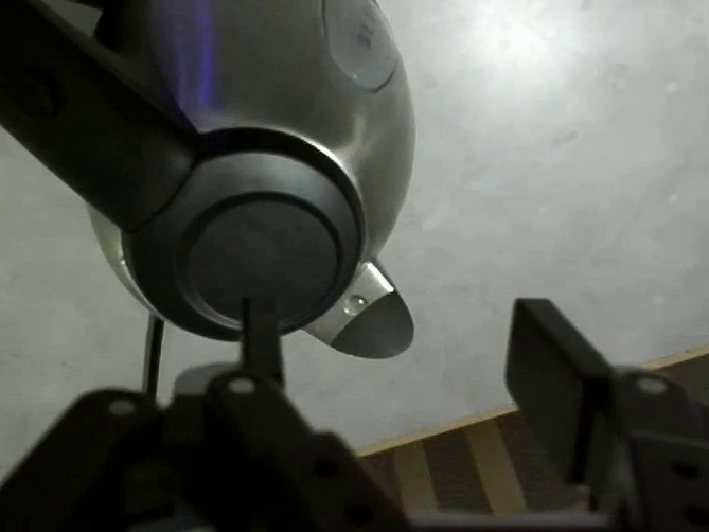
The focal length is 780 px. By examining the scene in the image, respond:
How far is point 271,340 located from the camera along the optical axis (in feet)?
0.470

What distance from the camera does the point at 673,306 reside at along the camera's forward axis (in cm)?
53.7

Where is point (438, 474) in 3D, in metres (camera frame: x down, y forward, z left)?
(0.148, 0.564, -0.058)

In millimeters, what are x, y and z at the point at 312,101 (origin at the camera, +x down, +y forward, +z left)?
(-55, 260, 14)

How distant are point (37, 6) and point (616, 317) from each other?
0.425 m

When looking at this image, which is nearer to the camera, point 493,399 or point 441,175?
point 441,175

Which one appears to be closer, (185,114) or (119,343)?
(185,114)

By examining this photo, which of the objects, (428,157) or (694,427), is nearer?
(694,427)

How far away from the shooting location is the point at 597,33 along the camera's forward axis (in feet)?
1.479

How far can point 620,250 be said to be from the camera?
515 mm

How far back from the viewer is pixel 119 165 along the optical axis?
0.766 feet

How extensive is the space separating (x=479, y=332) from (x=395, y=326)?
0.246 m

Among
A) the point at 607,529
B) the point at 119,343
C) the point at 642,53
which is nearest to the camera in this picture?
the point at 607,529

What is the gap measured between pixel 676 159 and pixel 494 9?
0.479 feet

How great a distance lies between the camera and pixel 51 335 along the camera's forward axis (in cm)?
52.7

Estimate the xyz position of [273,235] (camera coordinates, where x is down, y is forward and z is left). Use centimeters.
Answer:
(-1.0, 24.4, 2.6)

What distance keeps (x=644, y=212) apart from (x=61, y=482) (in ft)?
1.524

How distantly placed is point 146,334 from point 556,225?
0.280 m

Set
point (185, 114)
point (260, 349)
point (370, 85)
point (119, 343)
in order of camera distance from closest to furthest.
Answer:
point (260, 349) → point (185, 114) → point (370, 85) → point (119, 343)

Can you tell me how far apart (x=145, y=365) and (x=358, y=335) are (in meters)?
0.281

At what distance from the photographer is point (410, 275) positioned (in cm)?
51.7

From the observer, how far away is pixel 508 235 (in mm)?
506

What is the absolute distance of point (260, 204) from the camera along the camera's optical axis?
24.0 centimetres
